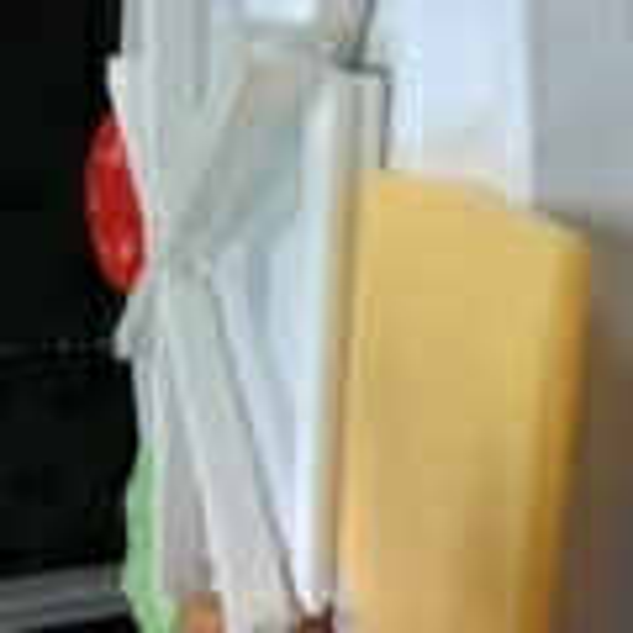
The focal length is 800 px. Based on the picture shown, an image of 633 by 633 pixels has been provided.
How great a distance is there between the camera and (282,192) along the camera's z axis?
0.14 meters

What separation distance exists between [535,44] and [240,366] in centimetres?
11.0

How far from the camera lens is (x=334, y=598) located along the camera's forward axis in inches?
5.18

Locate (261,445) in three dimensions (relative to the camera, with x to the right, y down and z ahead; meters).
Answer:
(-0.016, 0.020, 0.153)

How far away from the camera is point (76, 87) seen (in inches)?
22.94

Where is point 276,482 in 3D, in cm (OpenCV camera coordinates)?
(-1.2, 2.6, 14.6)

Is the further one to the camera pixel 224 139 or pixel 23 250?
pixel 23 250

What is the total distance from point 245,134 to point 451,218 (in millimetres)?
59

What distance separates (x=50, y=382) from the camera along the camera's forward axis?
66.2 cm

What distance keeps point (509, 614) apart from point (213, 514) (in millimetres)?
90

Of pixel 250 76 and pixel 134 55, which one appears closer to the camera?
pixel 250 76

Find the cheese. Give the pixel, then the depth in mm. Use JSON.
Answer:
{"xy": [456, 408], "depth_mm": 71}

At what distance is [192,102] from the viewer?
0.580ft

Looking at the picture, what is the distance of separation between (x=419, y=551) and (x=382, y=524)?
1.7 centimetres

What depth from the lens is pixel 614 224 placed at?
0.07 meters

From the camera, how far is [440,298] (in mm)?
76

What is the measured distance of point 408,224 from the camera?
0.289ft

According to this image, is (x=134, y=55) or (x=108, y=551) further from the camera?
(x=108, y=551)
